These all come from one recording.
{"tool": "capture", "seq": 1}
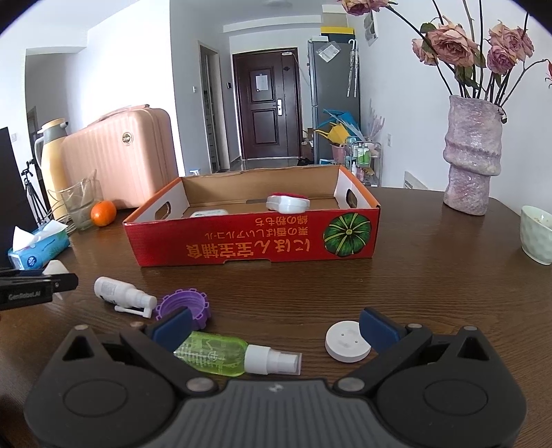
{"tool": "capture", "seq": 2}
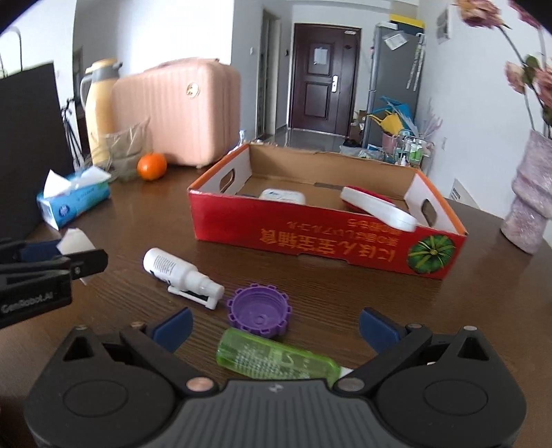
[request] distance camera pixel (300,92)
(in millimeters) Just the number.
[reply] 4035
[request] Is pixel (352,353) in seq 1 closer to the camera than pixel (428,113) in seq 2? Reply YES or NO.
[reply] YES
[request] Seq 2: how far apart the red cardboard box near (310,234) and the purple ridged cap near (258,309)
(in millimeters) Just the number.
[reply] 104
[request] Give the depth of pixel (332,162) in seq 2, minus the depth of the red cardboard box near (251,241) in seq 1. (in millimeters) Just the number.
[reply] 136
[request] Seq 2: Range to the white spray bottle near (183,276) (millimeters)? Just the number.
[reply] 234
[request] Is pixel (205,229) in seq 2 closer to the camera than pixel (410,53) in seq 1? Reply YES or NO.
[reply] YES
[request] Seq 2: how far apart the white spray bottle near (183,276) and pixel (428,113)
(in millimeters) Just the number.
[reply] 2480
